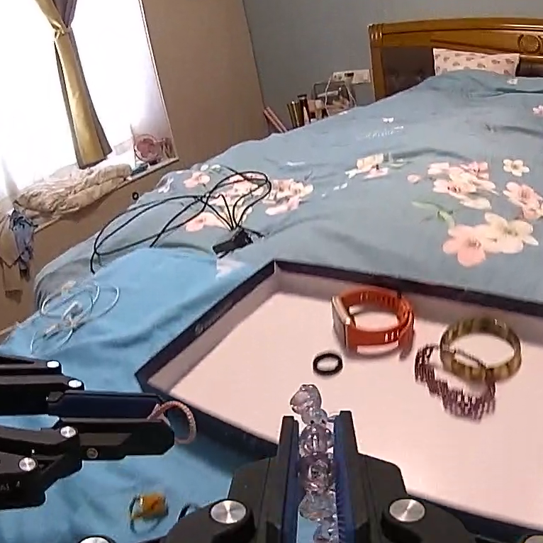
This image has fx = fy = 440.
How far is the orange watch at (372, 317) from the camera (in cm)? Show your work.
True size ≈ 6.2 cm
Endpoints: (334, 319), (414, 316)
Size in the image = sqrt((414 - 334)^2 + (319 - 316)^2) = 80 px
Depth = focal length * true size / size in the image = 440 * 6.2 / 80 = 34.1 cm
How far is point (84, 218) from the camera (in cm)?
200.4
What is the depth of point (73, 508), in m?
0.242
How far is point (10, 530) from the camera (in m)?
0.226
